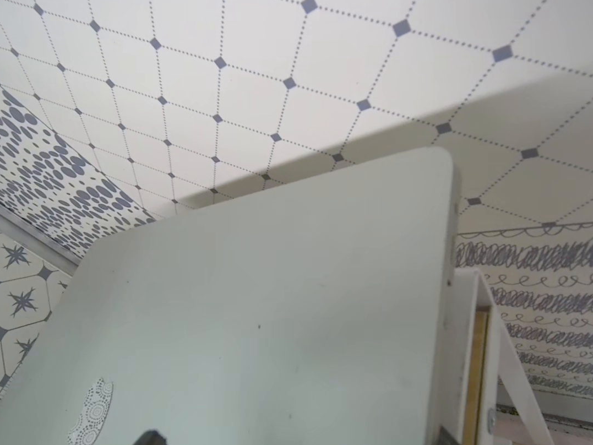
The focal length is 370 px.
Compare the depth of point (209, 440) and point (578, 106). Which is farther? Use a full sentence.

Of point (209, 440) and point (578, 106), the one with the larger depth is point (578, 106).

Compare the depth of point (362, 256) and point (354, 128). Which is farther? Use a full sentence.

Of point (362, 256) and point (354, 128), the one with the larger depth is point (354, 128).

Compare the depth of point (430, 89) and point (273, 111). Which is farther? Use a full sentence.

Of point (430, 89) and point (273, 111), the one with the larger depth is point (273, 111).

